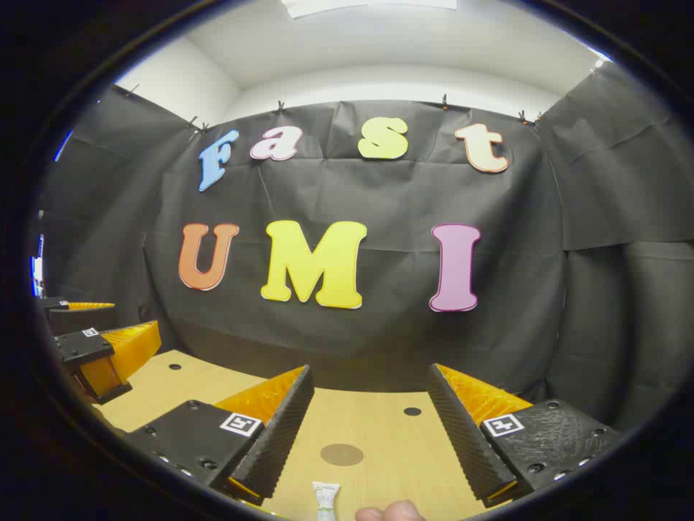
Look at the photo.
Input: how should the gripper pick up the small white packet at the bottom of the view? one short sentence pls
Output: Close the jaws gently on its sides so it doesn't get crushed.
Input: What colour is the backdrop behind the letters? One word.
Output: Black
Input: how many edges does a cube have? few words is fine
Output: It has 12 edges
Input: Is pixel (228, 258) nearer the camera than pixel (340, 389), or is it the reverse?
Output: Looks like pixel (340, 389).
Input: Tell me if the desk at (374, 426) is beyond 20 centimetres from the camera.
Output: Yes
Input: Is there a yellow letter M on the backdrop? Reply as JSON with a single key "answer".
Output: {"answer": "yes"}
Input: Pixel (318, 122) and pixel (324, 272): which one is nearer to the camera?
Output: Pixel (324, 272) is in front.
